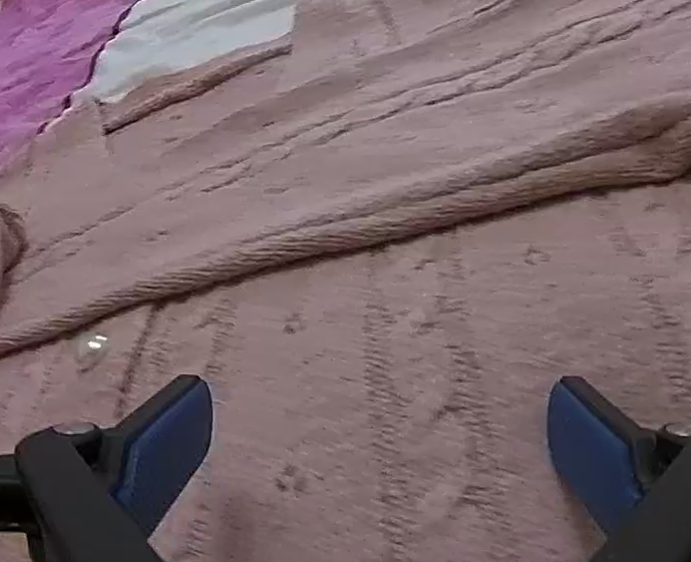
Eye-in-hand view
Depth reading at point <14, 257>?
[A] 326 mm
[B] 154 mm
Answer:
[A]
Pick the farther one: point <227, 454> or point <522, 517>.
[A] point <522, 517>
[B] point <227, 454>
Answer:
[B]
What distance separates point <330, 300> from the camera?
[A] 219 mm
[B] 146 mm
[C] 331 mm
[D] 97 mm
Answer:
[A]
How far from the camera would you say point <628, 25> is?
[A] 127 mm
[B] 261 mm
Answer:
[B]
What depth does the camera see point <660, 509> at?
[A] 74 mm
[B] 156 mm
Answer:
[A]
